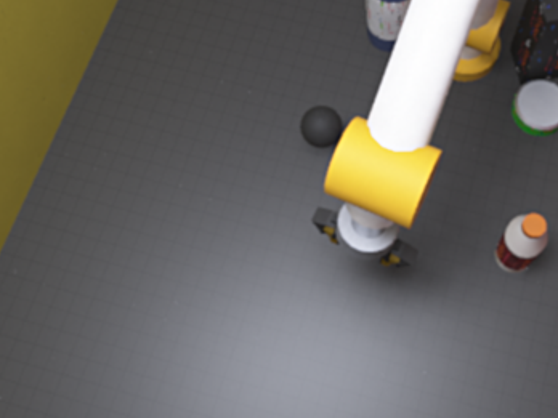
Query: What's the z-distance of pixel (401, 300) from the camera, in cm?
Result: Around 113.9 centimetres.
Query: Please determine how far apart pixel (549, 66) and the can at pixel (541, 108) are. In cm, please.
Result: Around 6.7 centimetres.
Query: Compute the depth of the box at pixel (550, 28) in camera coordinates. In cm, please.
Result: Around 104.1 centimetres.
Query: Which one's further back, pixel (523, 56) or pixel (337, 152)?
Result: Pixel (523, 56).
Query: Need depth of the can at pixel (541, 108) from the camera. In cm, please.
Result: Around 116.2 centimetres.
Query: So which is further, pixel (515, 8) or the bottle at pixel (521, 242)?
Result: Pixel (515, 8).
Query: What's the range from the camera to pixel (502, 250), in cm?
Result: Around 108.3 centimetres.
